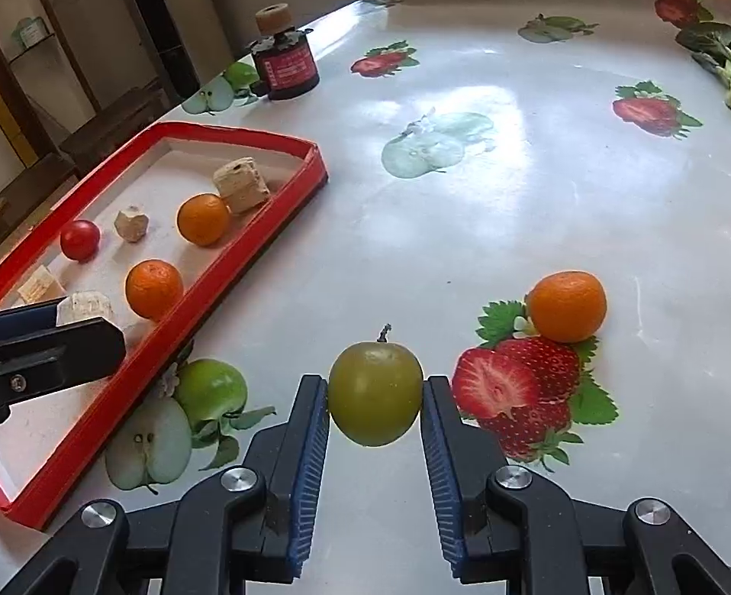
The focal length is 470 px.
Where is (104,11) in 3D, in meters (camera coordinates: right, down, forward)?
(-1.202, -1.278, 1.599)

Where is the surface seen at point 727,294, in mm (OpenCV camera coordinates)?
(187, 2, 190)

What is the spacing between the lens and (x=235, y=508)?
0.246 feet

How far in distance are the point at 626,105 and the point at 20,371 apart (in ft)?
1.313

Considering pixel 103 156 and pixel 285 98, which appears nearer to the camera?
pixel 285 98

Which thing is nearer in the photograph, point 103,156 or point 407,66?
point 407,66

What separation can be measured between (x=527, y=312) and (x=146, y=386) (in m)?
0.205

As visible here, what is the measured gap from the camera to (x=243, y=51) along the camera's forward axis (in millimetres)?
2004

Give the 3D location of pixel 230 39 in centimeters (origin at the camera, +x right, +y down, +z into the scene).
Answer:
(-66.8, -124.7, 197.6)

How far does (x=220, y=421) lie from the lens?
21.6cm

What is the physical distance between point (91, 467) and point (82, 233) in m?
0.184

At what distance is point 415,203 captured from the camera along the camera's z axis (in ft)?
0.930

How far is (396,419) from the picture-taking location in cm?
11.7

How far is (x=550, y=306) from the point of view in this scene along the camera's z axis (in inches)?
7.48

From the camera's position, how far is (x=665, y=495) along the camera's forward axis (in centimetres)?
14.7

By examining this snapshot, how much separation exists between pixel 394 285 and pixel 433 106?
0.186 metres

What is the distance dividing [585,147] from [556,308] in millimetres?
158

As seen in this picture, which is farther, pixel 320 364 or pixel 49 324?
pixel 320 364

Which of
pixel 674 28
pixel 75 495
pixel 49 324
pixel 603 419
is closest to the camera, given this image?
pixel 49 324

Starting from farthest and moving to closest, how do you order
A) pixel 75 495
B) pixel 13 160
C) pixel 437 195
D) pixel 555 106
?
pixel 13 160
pixel 555 106
pixel 437 195
pixel 75 495

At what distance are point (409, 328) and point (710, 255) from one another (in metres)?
0.173

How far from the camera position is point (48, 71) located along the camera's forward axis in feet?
4.930

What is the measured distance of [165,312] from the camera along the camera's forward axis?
0.828 ft
